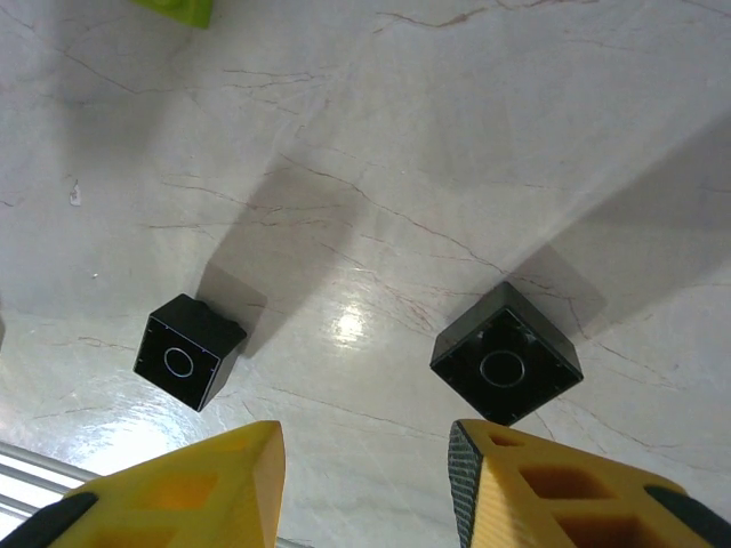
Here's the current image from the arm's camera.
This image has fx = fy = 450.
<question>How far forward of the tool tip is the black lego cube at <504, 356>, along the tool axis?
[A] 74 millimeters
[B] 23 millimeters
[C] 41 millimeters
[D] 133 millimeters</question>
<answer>[C] 41 millimeters</answer>
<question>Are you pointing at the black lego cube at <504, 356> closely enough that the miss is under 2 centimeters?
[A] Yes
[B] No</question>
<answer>[B] No</answer>
